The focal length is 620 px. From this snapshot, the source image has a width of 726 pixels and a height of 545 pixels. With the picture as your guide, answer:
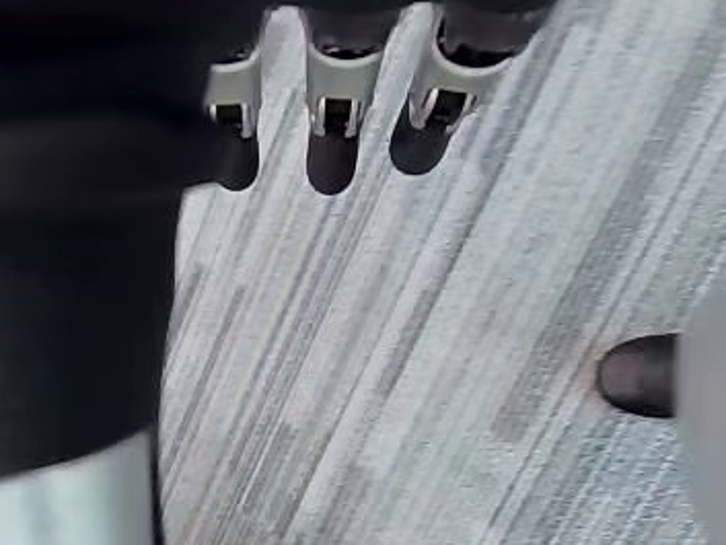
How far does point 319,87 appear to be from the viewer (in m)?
0.154

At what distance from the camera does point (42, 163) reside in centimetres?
4.1

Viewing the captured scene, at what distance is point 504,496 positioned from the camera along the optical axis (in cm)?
59.6

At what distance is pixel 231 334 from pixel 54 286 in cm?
70.7

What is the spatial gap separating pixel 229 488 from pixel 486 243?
39.6cm

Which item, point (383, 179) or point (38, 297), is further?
point (383, 179)

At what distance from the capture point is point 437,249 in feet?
2.149

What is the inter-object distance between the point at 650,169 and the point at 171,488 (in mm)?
611

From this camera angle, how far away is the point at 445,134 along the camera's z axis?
0.553 ft

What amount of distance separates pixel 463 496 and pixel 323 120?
1.699 ft

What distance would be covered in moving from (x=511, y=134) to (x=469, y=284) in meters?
0.147

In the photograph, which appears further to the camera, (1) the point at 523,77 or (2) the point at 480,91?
(1) the point at 523,77

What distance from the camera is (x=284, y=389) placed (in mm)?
694

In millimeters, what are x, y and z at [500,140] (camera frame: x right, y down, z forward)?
(127, -124, 650)

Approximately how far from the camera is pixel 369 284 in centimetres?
67.4

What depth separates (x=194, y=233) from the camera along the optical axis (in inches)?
30.56

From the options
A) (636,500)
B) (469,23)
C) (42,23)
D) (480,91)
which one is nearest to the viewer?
(42,23)

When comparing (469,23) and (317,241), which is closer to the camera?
(469,23)

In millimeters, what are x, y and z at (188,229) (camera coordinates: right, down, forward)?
(-224, -57, 780)

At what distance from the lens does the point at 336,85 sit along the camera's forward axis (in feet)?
0.488

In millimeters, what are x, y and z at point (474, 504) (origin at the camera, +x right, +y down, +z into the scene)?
(104, 222, 604)

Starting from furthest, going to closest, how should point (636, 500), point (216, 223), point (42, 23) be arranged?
point (216, 223) > point (636, 500) > point (42, 23)

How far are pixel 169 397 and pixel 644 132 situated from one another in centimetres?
57.5
